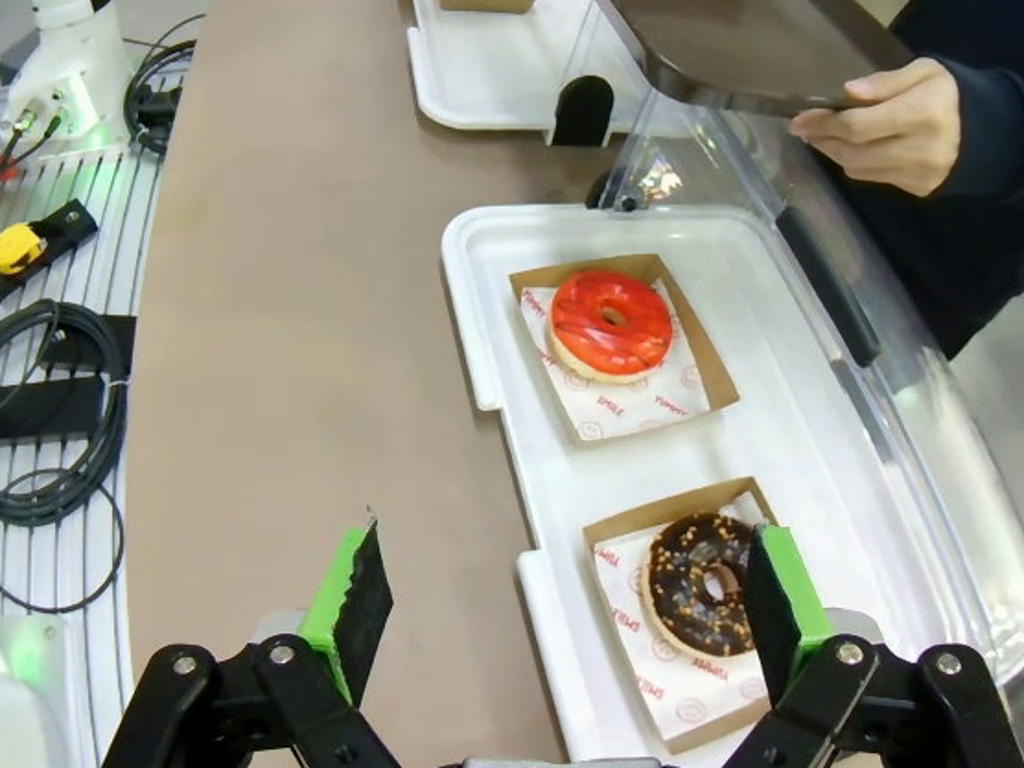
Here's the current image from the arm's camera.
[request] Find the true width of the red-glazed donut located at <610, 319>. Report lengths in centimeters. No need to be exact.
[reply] Looks like 9 cm.
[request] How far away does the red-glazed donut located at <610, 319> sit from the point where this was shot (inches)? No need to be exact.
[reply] Looks like 19 in.
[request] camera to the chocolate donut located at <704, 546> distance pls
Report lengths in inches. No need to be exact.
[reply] I'd estimate 15 in.
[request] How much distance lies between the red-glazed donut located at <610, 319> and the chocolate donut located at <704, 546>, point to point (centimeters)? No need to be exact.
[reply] Best guess: 17 cm.
